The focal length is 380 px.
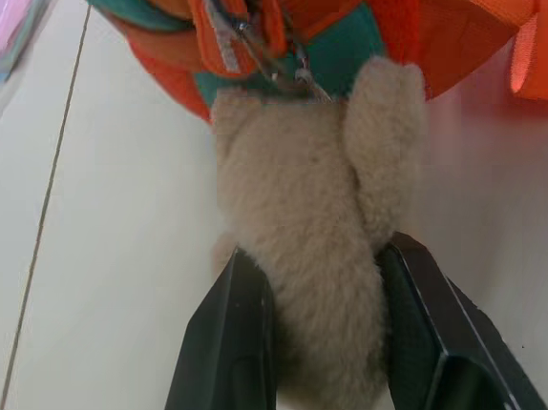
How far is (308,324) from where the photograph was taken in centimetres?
6.6

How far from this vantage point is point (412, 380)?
61 mm

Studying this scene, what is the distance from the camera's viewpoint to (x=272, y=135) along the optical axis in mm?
76

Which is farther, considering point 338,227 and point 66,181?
point 66,181

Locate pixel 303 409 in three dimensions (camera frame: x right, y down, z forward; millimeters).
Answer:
(6, 39, 70)

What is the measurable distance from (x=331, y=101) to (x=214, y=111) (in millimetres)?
27

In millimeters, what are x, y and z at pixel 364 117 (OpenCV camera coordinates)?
(17, -17, 71)

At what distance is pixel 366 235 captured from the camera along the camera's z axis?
2.79 inches

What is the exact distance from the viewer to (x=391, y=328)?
6.8 centimetres

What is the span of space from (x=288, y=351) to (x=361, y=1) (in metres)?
0.078

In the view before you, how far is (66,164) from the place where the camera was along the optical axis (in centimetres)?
21.1

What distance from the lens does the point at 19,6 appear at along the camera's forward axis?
26.8 centimetres

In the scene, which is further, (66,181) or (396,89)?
(66,181)

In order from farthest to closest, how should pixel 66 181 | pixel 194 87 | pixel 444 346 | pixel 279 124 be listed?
pixel 66 181 > pixel 194 87 > pixel 279 124 > pixel 444 346

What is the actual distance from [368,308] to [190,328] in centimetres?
3.1

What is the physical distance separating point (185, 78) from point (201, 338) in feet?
0.262

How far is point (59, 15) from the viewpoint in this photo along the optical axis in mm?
272

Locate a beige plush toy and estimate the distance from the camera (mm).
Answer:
[306, 230], 69 mm
